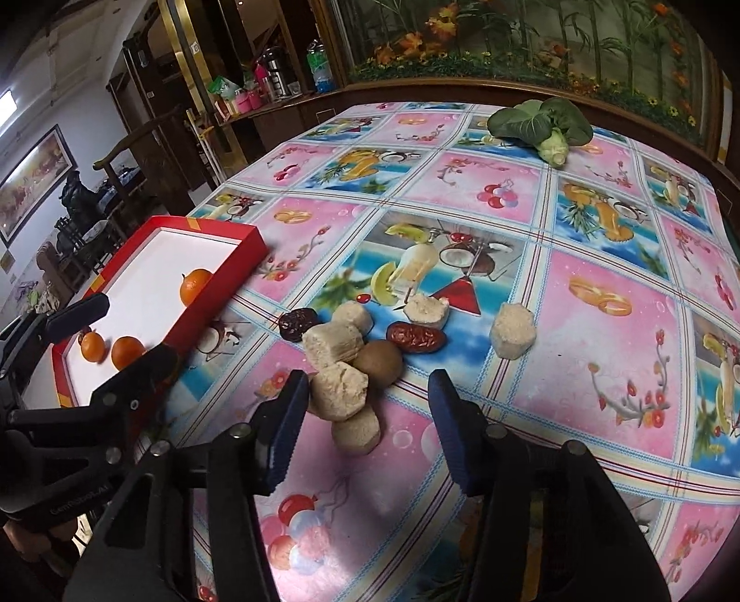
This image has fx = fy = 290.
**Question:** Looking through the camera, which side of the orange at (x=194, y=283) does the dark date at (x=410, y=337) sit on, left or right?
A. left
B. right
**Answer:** B. right

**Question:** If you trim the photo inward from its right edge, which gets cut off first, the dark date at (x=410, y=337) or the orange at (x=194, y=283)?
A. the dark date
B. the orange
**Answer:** A. the dark date

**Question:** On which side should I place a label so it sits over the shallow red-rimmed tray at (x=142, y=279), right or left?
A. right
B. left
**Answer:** B. left

